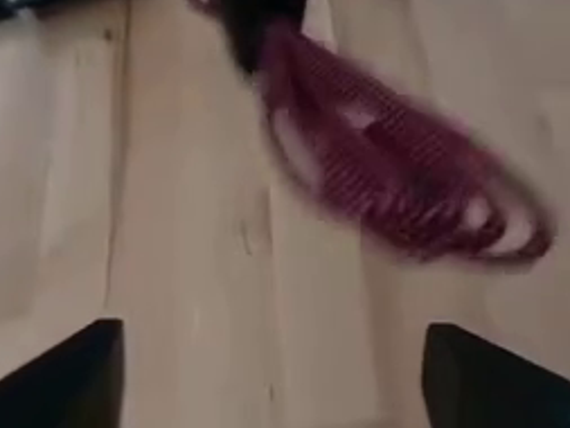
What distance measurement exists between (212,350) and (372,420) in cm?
8.3

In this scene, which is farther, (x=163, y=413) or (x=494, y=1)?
(x=494, y=1)

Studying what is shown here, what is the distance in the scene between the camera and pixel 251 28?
0.19 meters

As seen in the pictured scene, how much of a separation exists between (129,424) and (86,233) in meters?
0.12

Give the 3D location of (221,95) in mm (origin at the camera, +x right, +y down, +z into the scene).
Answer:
(-39, -70, 436)

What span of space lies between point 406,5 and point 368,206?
310 millimetres

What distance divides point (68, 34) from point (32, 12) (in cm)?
4.8

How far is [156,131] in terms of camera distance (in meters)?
0.44

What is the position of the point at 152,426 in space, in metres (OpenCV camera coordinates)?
(-0.062, 0.098, 0.330)

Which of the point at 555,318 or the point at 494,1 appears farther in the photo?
the point at 494,1

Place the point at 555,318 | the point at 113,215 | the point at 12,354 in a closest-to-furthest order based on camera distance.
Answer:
the point at 555,318, the point at 12,354, the point at 113,215

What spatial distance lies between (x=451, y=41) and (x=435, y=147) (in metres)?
0.28

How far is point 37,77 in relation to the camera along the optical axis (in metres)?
0.50

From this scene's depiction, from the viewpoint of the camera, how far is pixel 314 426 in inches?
12.16

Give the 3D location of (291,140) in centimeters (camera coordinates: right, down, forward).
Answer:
(0.1, -1.6, 15.8)

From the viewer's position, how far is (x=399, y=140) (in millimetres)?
149

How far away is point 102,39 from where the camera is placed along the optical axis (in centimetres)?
50.3

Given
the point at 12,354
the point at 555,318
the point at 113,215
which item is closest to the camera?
the point at 555,318

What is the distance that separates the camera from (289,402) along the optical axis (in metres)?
0.32

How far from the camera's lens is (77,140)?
1.487ft

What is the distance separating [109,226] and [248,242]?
0.09 meters

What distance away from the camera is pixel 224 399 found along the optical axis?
0.33 meters

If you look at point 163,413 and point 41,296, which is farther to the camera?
point 41,296
